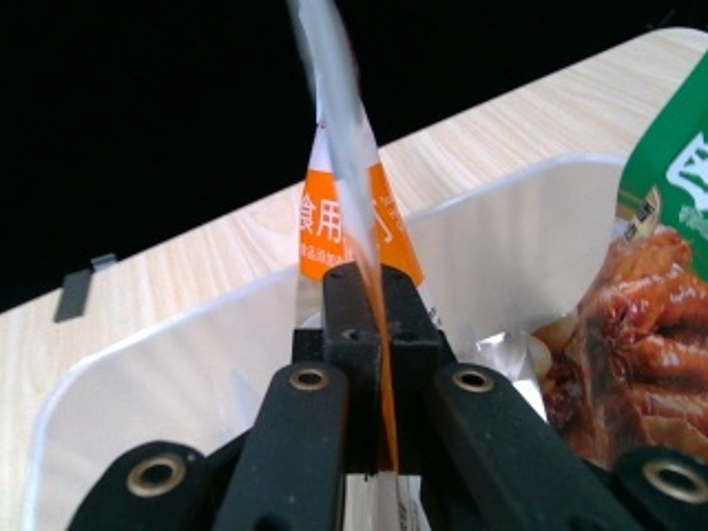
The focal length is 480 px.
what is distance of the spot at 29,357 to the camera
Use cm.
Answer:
Approximately 30.4 centimetres.
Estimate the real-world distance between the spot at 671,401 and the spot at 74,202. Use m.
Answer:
Approximately 0.739 metres.
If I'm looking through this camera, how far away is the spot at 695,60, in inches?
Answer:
Approximately 14.6 inches.
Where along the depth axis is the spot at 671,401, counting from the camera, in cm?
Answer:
Approximately 14.4 centimetres.
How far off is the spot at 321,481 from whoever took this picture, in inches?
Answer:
Approximately 2.0 inches.
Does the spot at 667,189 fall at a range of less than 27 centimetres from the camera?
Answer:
Yes.
